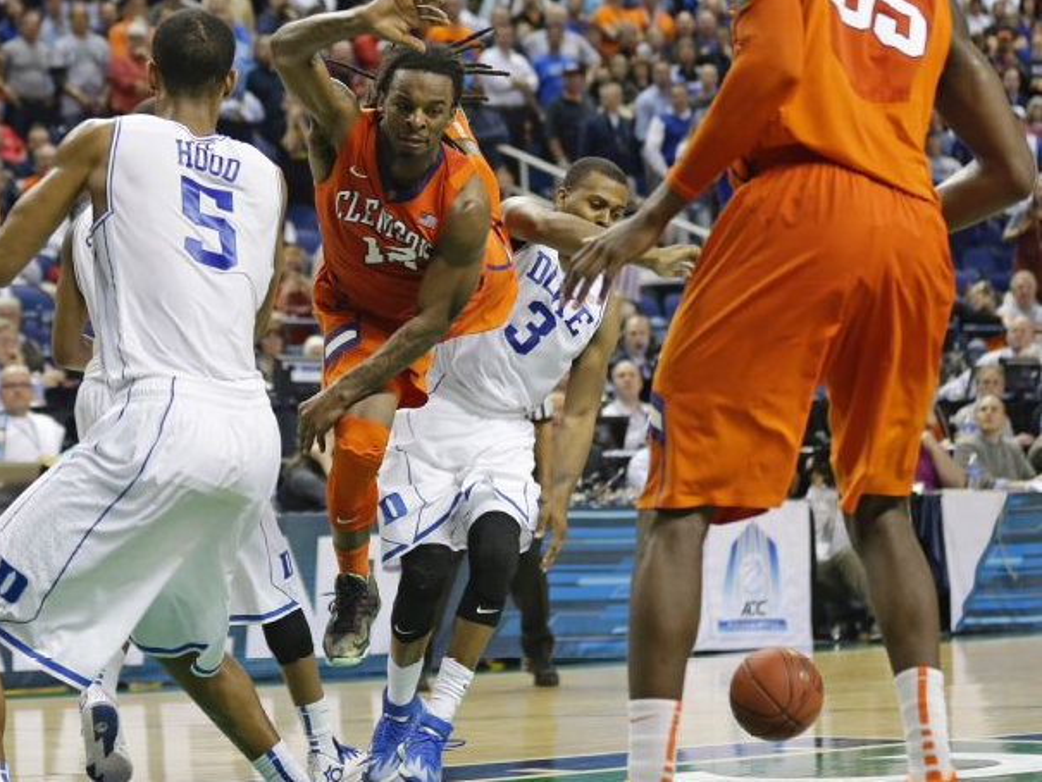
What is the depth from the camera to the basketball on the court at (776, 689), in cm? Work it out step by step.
Opposite edges: (729, 695), (824, 696)
Physical size parallel to the image plane ≈ 28.0 cm
Size in the image = √((824 - 729)² + (696 - 695)²) = 95 px
Focal length ≈ 2100 px
Distance = focal length × physical size / size in the image = 2100 × 28.0 / 95 = 618.9 cm
